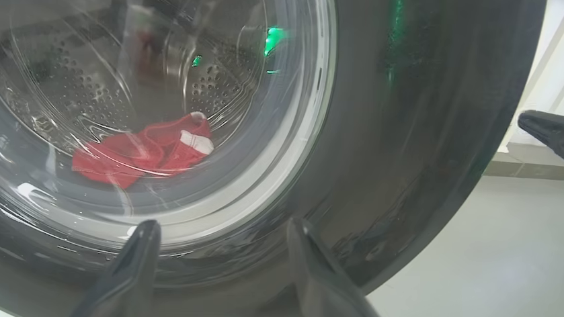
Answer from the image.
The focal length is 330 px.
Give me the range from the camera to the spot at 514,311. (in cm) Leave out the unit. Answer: 81.9
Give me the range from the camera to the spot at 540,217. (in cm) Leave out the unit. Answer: 130.6
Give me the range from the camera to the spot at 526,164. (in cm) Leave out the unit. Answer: 158.1
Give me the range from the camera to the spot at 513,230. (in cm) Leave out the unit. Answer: 119.5
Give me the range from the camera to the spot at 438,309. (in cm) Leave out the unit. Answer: 77.5
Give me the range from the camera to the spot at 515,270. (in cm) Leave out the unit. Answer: 98.2
